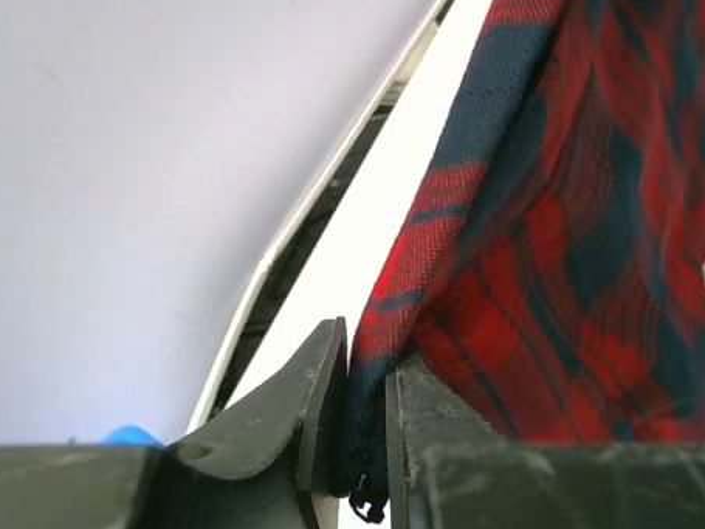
> Out of the spot at (301, 176) and the spot at (141, 67), which one is the farther away?
spot at (301, 176)
> Depth of the spot at (73, 380) from the viewer, in cm? Number only.
65.5
> Estimate the camera's range to the spot at (244, 245). Measure in cm. Number only.
77.8
> The spot at (216, 213) is how far from the camera, in cm? Number only.
73.5
> Checking: how far is the spot at (316, 278) from my camera right now, in cm? Number only.
74.4
> please estimate depth for the spot at (330, 286)
Measure in cm. Number only.
72.1
